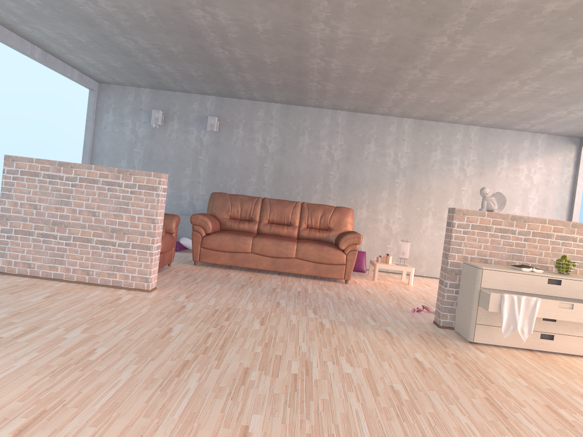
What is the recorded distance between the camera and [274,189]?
8.05 metres

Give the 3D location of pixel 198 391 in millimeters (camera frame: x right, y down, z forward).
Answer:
(-438, 815, 2375)

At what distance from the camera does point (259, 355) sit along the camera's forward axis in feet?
9.96

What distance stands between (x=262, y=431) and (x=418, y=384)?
1150 mm

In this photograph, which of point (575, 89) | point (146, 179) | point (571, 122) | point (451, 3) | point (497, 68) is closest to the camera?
point (451, 3)

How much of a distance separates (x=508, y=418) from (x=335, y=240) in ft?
14.8

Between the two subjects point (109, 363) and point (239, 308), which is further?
point (239, 308)

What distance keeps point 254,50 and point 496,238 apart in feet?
10.00

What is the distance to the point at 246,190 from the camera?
806 cm

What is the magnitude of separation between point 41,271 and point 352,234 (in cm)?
350

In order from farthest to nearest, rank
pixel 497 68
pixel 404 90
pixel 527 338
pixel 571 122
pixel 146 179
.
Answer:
pixel 571 122 > pixel 404 90 > pixel 497 68 > pixel 146 179 > pixel 527 338

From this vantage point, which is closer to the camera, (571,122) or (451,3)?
(451,3)

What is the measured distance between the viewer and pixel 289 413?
7.37ft

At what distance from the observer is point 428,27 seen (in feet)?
13.3

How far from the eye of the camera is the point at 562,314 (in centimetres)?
371

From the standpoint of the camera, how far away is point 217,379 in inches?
101

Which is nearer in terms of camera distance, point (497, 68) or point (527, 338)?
point (527, 338)

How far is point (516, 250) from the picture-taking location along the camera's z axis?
14.3ft

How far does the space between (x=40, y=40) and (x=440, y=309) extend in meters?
5.33

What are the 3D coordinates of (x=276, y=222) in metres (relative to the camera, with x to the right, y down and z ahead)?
(-0.20, 0.06, 7.04)

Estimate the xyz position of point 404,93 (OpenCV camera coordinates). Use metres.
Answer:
(1.42, -1.58, 6.35)

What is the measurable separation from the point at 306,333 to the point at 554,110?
4674 millimetres

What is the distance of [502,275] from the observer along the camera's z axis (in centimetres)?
392
